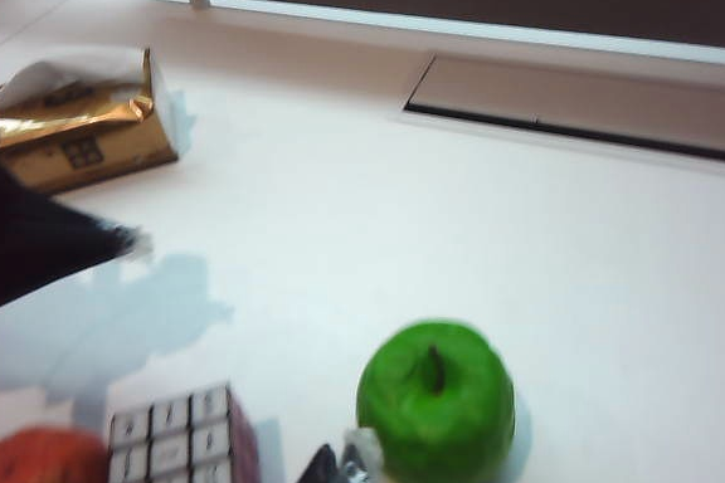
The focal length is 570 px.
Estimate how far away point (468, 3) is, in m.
0.560
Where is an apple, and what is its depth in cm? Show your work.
Pixel: (436, 388)
Edges: (381, 445), (505, 372)
Apparent span = √((505 - 381)² + (445 - 372)²) = 144 px
Physical span ≈ 6.6 cm
Distance from the camera = focal length × physical span / apparent span = 570 × 6.6 / 144 = 26.1 cm
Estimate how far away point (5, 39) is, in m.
0.693
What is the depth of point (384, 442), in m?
0.258
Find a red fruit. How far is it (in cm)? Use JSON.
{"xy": [44, 472], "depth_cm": 24.1}
